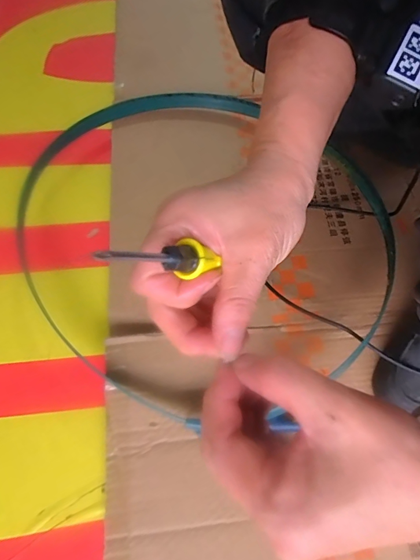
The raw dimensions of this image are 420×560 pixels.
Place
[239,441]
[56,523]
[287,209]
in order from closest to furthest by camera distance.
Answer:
[239,441] < [287,209] < [56,523]

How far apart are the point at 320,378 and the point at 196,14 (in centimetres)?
87.9

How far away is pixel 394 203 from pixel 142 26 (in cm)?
63.2

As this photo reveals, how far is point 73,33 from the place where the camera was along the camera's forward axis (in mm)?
835

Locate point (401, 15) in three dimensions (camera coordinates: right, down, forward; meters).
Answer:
(0.120, -0.166, 0.228)

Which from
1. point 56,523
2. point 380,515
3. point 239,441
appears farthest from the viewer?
point 56,523

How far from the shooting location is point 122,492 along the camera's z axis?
391mm

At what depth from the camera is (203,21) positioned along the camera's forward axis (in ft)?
2.556

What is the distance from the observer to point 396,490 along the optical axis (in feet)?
0.485

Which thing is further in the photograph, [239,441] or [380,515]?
[239,441]

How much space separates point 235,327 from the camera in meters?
0.186

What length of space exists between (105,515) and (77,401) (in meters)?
0.120

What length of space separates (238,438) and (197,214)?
0.352 ft

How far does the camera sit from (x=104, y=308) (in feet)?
1.631

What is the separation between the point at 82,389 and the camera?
438mm

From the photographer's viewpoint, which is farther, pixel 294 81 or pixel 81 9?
pixel 81 9

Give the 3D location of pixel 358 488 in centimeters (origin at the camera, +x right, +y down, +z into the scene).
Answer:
(5.8, 8.1, 14.6)

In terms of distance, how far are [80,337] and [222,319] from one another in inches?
13.47

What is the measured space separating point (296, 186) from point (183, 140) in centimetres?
45.9

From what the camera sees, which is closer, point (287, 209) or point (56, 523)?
point (287, 209)

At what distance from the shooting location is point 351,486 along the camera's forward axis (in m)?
0.146

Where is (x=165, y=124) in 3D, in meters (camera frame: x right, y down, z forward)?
(-0.076, -0.263, 0.618)

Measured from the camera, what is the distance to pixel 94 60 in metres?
0.792
